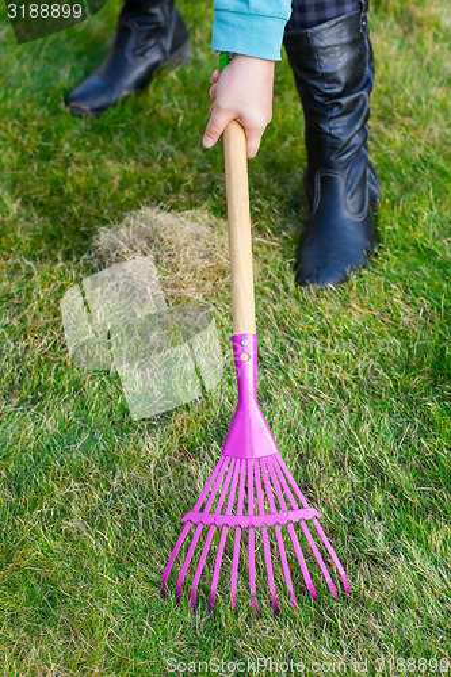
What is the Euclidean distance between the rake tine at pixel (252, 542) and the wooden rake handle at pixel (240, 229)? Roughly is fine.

0.4 m

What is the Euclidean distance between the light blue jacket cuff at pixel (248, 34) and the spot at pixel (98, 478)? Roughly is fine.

0.7 m

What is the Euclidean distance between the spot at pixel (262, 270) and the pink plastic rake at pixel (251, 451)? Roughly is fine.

0.5 m

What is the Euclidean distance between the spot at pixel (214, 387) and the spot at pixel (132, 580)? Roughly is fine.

0.4 m

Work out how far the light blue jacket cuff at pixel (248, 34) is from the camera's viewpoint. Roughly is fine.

1.4 m

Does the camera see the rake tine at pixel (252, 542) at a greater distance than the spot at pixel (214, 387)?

no

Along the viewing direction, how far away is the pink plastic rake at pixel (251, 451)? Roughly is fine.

1.4 m

